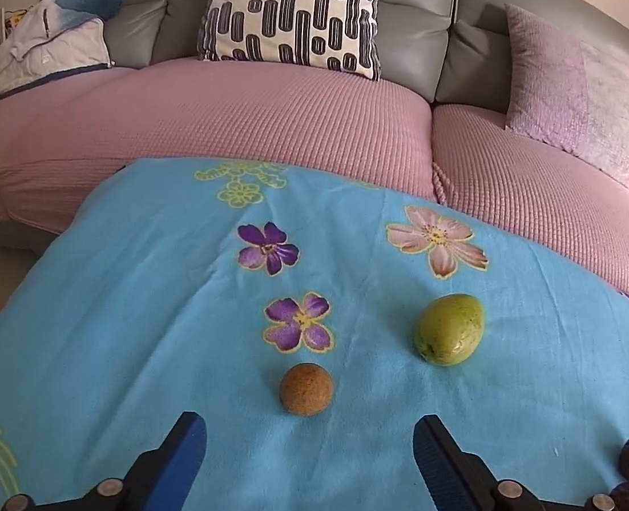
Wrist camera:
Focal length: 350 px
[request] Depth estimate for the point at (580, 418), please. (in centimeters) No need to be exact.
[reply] 17 cm
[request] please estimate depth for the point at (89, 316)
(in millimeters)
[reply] 177 mm
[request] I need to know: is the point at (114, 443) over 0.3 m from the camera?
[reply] Nope
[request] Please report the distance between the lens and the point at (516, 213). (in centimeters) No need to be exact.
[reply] 36 cm
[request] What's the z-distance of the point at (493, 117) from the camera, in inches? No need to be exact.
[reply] 26 in
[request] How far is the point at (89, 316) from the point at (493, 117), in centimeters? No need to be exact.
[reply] 78 cm
